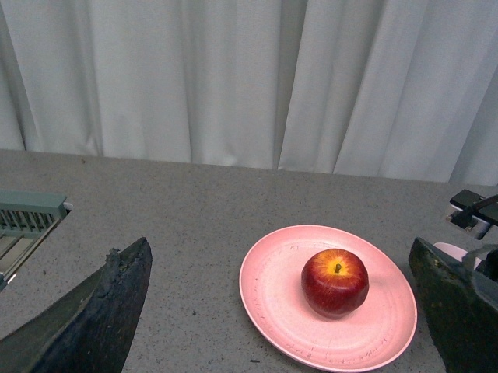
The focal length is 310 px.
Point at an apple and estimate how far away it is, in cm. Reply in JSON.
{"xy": [334, 276], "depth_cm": 36.1}
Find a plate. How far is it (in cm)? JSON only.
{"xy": [360, 342], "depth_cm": 36.4}
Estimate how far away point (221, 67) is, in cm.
60.2
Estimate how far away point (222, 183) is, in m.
0.658
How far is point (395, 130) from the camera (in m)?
0.652
